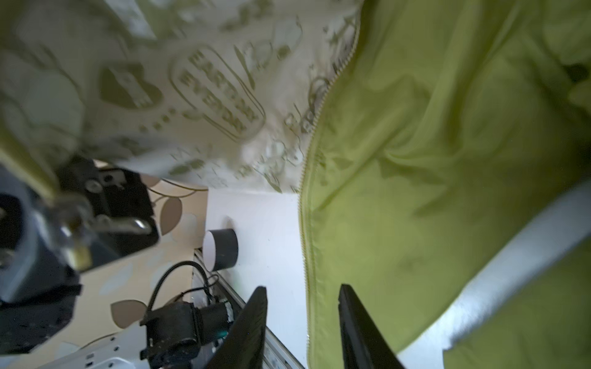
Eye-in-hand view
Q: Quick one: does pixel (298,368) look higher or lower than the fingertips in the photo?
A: lower
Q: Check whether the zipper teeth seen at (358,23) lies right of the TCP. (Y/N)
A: Y
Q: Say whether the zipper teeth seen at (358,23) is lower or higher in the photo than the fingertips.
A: higher
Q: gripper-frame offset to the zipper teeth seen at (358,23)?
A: right by 0.051 m; up by 0.121 m; forward by 0.159 m
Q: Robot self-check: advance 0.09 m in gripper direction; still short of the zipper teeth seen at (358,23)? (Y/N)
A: Y
